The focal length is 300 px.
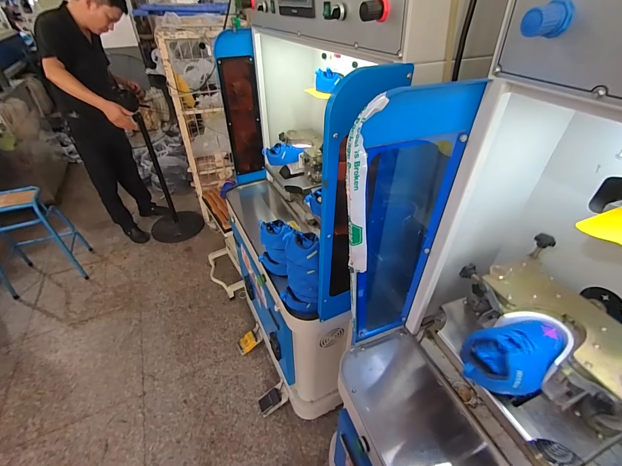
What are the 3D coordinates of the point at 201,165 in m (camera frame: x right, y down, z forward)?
(-0.756, -0.466, 2.046)

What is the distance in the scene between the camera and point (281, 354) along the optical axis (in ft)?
3.648

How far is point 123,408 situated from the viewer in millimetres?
1402

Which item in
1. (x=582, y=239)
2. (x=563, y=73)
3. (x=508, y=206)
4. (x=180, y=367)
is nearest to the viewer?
(x=563, y=73)

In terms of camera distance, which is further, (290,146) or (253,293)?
(253,293)

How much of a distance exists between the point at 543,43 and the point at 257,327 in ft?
5.209

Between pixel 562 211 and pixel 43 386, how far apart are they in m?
2.200

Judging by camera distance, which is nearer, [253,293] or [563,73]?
[563,73]

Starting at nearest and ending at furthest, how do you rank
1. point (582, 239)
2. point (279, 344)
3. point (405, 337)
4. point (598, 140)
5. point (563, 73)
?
point (563, 73), point (598, 140), point (582, 239), point (405, 337), point (279, 344)

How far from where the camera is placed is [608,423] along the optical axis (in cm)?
46.9

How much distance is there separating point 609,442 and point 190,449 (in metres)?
1.415

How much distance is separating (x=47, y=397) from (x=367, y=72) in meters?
1.988

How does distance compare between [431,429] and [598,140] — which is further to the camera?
[431,429]

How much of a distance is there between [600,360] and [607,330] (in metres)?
0.076

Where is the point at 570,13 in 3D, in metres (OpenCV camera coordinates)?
(0.274, -0.232, 0.312)

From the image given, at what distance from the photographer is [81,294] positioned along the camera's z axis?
1881 mm

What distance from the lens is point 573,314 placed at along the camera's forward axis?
545mm

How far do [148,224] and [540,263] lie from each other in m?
2.545

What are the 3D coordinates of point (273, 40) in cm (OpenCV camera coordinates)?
(-14.2, -71.9, 110.4)

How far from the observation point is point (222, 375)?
1.508 meters

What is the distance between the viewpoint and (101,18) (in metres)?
1.591

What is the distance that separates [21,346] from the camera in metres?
1.640

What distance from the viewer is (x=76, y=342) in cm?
164.9
